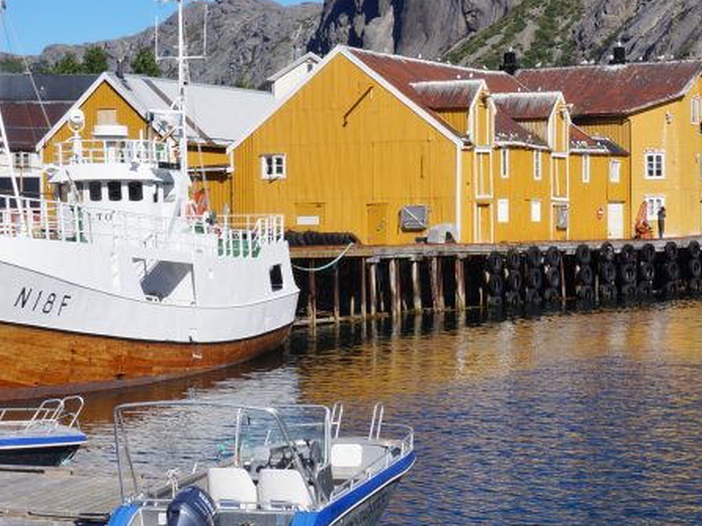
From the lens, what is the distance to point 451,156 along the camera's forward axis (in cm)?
6262

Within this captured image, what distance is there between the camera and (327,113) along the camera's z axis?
6492 cm

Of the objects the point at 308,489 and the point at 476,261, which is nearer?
the point at 308,489

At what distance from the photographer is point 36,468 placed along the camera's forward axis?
23.0m

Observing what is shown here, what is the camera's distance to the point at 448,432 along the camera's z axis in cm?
3030

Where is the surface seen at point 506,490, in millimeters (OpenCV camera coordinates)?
(2536, 3711, 24407)

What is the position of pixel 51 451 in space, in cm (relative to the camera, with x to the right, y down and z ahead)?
(-493, 310, 2480)

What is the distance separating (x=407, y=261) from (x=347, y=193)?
494 cm

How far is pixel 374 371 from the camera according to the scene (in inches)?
1614

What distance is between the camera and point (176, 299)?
38.8 metres

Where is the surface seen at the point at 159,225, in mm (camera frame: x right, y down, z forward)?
(-4930, -972, 38725)

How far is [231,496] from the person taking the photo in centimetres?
1897

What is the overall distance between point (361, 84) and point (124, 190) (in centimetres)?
2595

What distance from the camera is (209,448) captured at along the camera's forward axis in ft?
91.4

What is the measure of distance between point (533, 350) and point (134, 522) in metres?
28.7

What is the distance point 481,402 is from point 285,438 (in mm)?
15587

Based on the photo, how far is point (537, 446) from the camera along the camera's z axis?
2850 cm

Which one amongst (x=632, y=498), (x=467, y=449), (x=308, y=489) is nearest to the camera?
(x=308, y=489)

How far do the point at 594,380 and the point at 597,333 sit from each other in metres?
13.5

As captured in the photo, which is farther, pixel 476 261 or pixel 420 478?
pixel 476 261

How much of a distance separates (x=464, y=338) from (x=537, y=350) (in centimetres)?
478

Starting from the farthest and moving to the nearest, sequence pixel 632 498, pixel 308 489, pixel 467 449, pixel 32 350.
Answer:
pixel 32 350, pixel 467 449, pixel 632 498, pixel 308 489

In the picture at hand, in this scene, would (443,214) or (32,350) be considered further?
(443,214)
